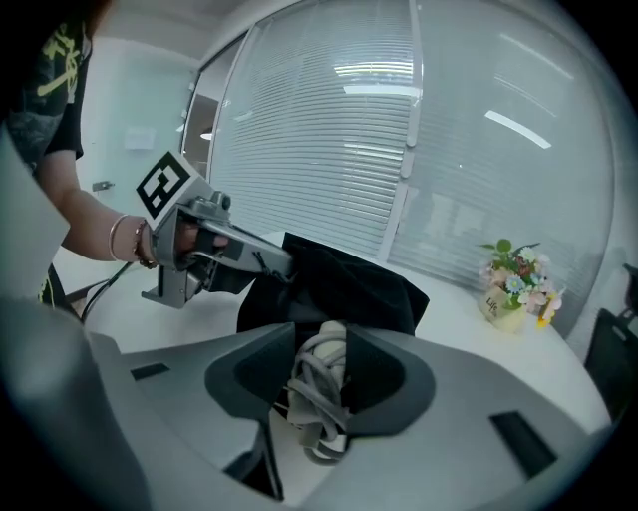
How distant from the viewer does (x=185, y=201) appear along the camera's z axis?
0.108 meters

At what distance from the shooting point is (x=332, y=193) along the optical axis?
50.8cm

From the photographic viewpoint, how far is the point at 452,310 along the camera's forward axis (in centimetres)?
26.7

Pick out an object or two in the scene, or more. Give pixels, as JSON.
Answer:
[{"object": "bag", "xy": [349, 284]}, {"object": "pale grey hair dryer", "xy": [324, 384]}]

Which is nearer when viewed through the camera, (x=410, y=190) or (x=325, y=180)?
(x=410, y=190)

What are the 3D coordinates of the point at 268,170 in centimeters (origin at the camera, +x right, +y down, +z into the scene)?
(-23.1, -36.9, 60.0)

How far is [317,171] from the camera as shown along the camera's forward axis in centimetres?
51.1

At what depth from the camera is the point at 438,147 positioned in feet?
1.050

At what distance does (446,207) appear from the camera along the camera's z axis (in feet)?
1.175

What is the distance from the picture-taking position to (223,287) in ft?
0.564

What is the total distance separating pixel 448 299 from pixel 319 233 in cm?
46.4

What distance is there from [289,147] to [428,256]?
0.655 m

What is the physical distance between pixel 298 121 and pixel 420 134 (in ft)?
1.484

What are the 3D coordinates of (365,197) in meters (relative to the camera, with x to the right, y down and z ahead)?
(0.146, -0.183, 0.463)

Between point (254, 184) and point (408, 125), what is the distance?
66.6 cm

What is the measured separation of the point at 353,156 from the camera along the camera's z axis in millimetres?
444

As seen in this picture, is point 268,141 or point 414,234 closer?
point 414,234

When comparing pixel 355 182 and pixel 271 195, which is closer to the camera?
pixel 355 182
